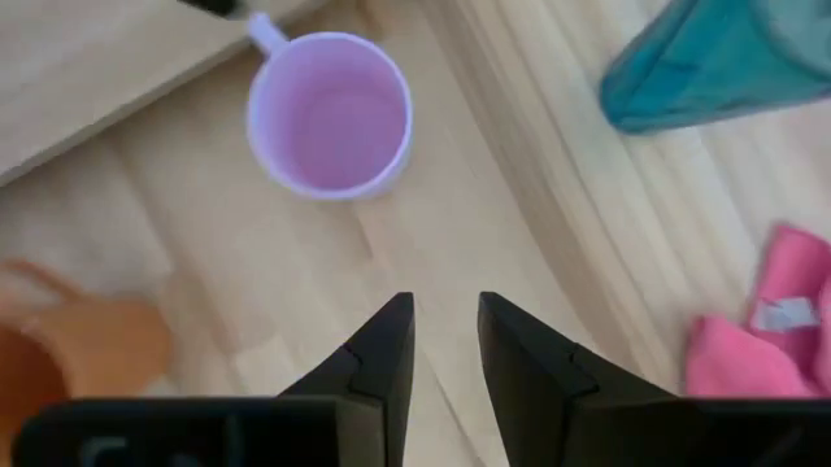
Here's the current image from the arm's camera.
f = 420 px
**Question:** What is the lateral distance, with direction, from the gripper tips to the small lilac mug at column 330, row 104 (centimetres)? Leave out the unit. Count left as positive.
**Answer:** 7.0

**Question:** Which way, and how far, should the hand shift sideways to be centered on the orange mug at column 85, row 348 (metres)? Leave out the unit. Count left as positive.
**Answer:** 0.187

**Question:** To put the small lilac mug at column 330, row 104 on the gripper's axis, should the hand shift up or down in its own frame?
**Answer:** up

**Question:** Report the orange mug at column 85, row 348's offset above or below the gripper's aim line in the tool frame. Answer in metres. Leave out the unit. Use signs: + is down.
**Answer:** 0.080

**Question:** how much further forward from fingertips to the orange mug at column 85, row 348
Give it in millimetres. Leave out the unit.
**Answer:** 93

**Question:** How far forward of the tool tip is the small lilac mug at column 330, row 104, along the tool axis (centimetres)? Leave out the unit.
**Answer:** 22.3

